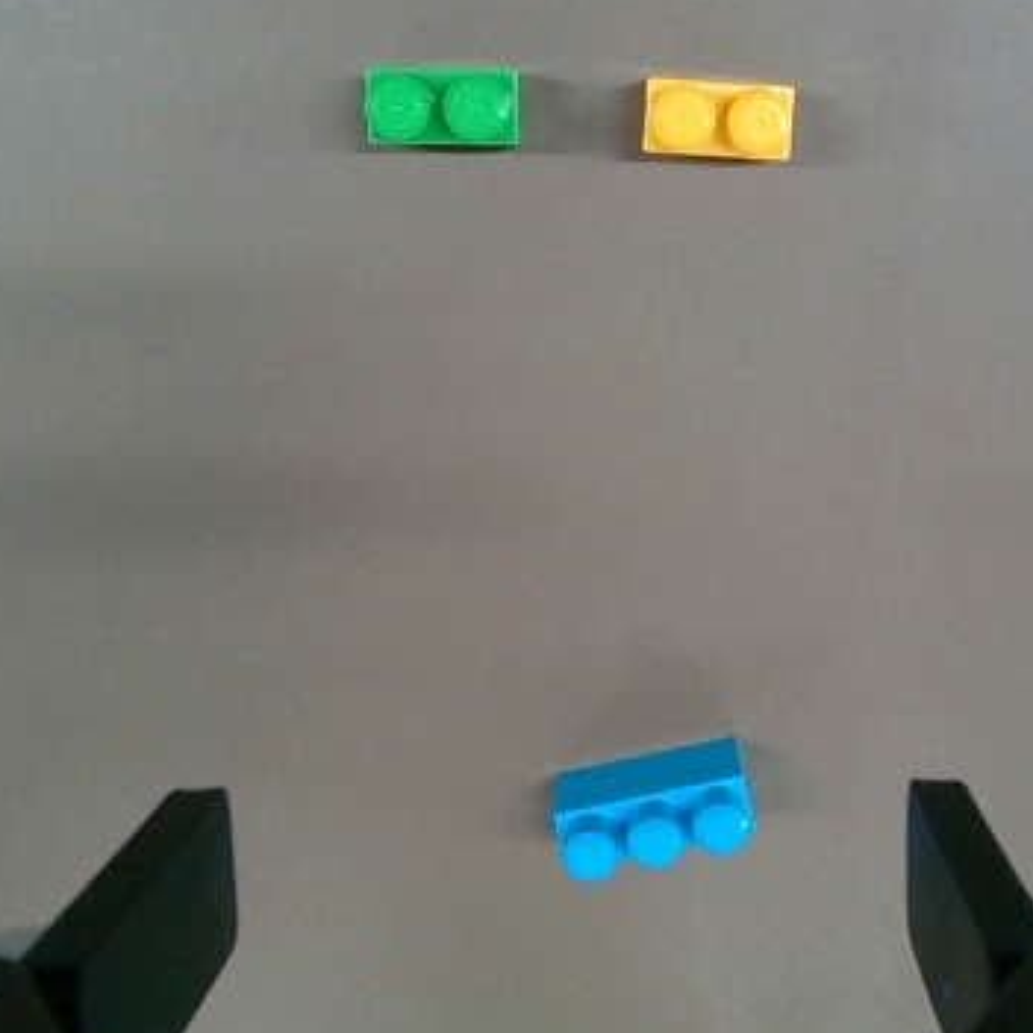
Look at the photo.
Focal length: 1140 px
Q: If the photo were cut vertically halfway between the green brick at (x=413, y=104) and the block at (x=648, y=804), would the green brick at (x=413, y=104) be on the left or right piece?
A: left
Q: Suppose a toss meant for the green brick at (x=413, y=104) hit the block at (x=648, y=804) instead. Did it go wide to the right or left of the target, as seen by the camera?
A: right
